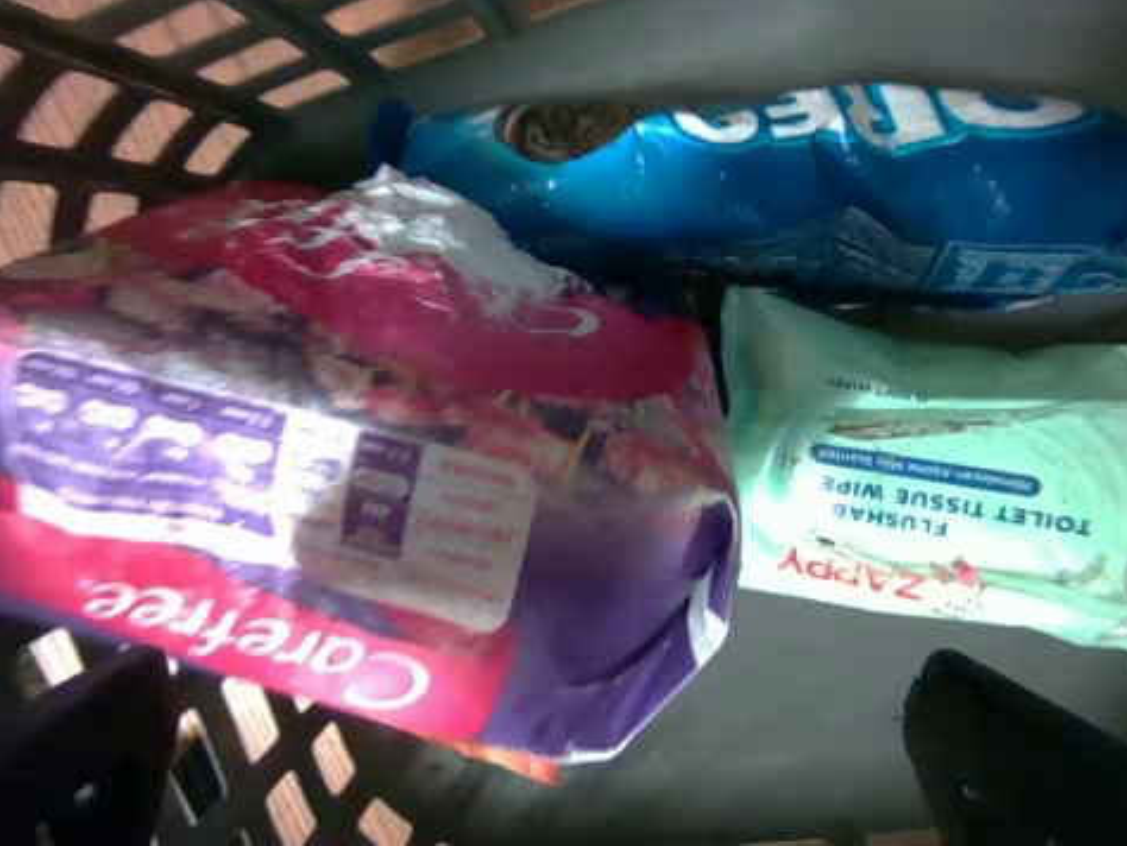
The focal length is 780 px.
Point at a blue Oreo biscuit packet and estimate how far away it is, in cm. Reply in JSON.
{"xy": [842, 155], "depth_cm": 15.7}
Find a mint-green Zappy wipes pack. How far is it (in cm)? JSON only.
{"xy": [983, 476], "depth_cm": 17.3}
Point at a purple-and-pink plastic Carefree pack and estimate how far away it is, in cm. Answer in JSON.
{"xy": [296, 443], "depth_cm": 10.5}
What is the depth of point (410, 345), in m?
0.12
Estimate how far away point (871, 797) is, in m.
0.22
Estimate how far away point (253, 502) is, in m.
0.11
